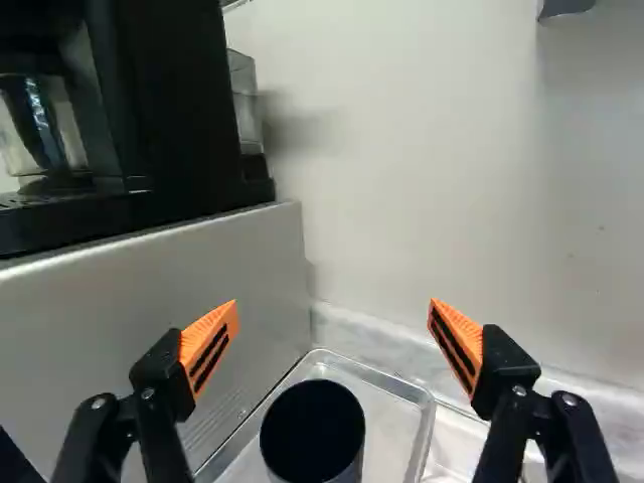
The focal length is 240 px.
camera to point (554, 373) distance pls
Answer in millimeters. -> I'd say 329 millimeters.
From the camera's point of view, how much farther is point (564, 381) than point (73, 267)? Answer in millimeters. -> Close to 150 millimeters.
Would point (82, 135) be more than 100 millimeters from the camera in this shot? -> yes
